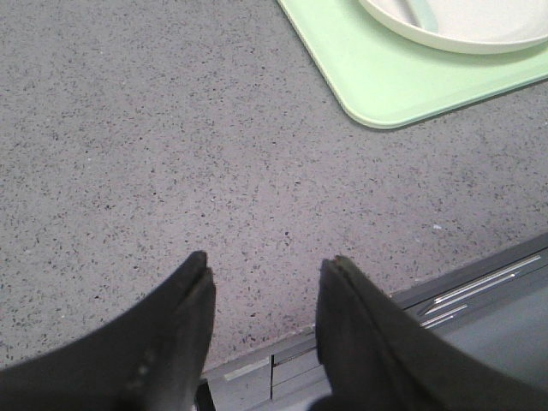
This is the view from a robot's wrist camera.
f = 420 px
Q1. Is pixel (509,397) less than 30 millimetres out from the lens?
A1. No

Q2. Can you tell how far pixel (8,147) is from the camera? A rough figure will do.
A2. 325 millimetres

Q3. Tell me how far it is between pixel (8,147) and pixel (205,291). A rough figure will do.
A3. 294 millimetres

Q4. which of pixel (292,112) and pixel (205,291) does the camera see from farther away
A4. Pixel (292,112)

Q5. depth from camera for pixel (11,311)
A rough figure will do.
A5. 262 millimetres

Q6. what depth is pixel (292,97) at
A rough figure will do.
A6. 350 millimetres

